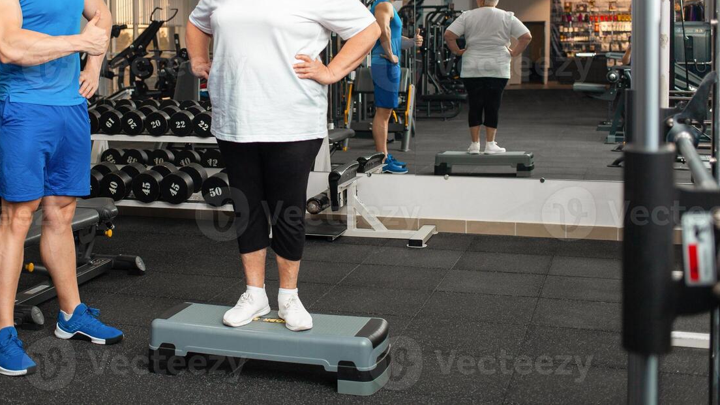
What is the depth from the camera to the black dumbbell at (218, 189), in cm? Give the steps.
Opposite edges: (213, 174), (220, 206)
Actual size across the line of sight ≈ 16.4 cm
Apparent size = √((220 - 213)² + (206 - 174)²) = 33 px
Focal length ≈ 830 px
Depth = focal length × actual size / apparent size = 830 × 16.4 / 33 = 412.5 cm
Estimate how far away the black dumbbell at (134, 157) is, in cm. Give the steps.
Opposite edges: (122, 156), (149, 158)
Actual size across the line of sight ≈ 16.0 cm
Apparent size = √((149 - 122)² + (158 - 156)²) = 27 px
Depth = focal length × actual size / apparent size = 830 × 16.0 / 27 = 491.9 cm
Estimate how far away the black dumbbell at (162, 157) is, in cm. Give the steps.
Opposite edges: (149, 157), (175, 156)
Actual size across the line of sight ≈ 14.6 cm
Apparent size = √((175 - 149)² + (157 - 156)²) = 26 px
Depth = focal length × actual size / apparent size = 830 × 14.6 / 26 = 466.1 cm
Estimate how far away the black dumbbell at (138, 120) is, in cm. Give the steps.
Opposite edges: (121, 119), (156, 109)
Actual size across the line of sight ≈ 19.1 cm
Apparent size = √((156 - 121)² + (119 - 109)²) = 36 px
Depth = focal length × actual size / apparent size = 830 × 19.1 / 36 = 440.4 cm
